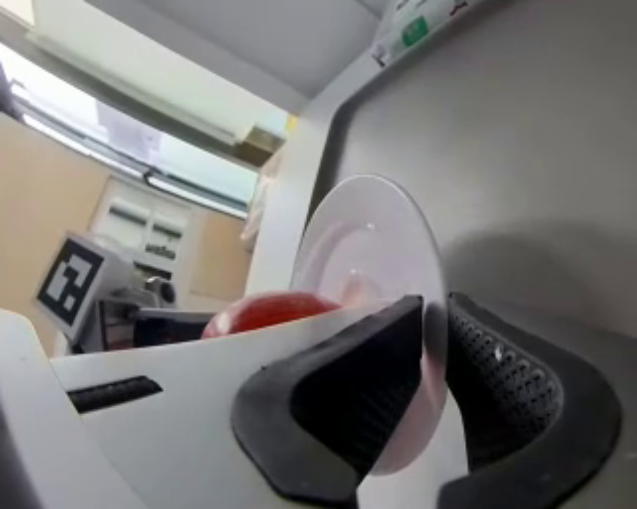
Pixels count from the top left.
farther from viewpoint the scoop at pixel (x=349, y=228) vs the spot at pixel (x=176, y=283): Scoop not found.
distance camera to the plate at pixel (x=371, y=245) (inches): 5.9
far object the spot at pixel (x=158, y=229) vs the spot at pixel (x=417, y=96): spot at pixel (x=158, y=229)
